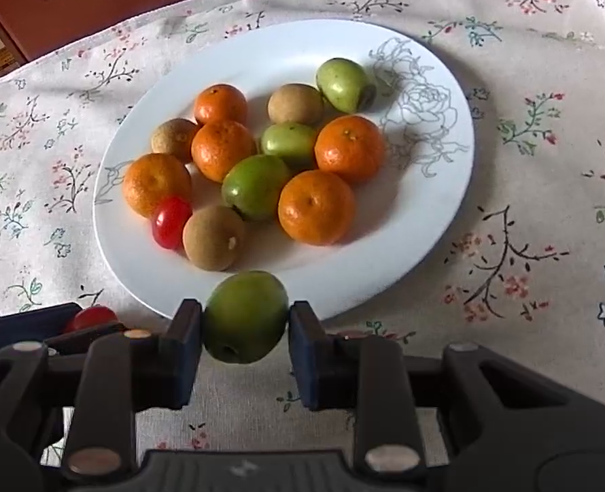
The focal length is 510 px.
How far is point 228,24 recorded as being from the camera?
0.322 meters

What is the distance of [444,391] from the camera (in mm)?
91

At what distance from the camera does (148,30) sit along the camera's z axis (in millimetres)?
351

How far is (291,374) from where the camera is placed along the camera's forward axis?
0.654 feet

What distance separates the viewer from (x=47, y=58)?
37.6cm

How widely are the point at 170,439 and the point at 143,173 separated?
127 mm

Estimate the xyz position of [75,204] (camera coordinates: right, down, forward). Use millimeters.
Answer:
(-138, -24, 287)

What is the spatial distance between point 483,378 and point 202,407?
147 mm

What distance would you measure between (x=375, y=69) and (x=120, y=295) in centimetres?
18.3

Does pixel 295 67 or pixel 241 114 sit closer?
pixel 241 114

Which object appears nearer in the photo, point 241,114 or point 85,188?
point 241,114

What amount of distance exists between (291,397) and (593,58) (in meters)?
0.239

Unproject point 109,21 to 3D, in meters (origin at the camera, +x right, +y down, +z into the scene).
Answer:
(-0.154, -0.180, 0.358)

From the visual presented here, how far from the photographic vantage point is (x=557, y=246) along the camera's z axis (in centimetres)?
19.6

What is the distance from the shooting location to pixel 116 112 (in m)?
0.315

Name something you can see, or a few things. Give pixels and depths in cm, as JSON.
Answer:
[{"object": "green fruit", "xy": [247, 324], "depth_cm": 13.3}]

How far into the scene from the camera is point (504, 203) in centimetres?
21.4

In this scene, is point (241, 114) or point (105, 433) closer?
point (105, 433)
